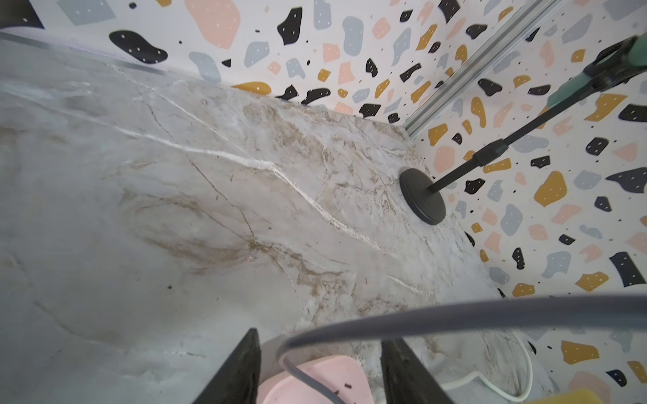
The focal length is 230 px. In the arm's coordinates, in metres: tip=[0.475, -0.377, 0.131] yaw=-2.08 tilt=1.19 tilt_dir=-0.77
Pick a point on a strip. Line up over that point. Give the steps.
Strip: at (344, 378)
Where the gripper would land: (239, 362)
Error right in the picture ≈ 0.075 m
Error up in the picture ≈ -0.009 m
Picture right, in the arm's axes = (cos(yaw), sin(yaw)) = (cos(-2.08), sin(-2.08)) = (-0.487, -0.873)
Picture up, in the arm's axes = (-sin(yaw), cos(yaw)) = (0.873, -0.487)
Move = error right × picture right + error up × picture up = 0.075 × (-0.487, -0.873) + (-0.009) × (0.873, -0.487) = (-0.044, -0.061) m
Goal = tip + move = (0.475, -0.377) + (-0.044, -0.061) = (0.431, -0.438) m
Length of the move = √((-0.044)² + (-0.061)²) = 0.075 m
Already lined up (within 0.02 m)? 0.075 ≥ 0.02, so no
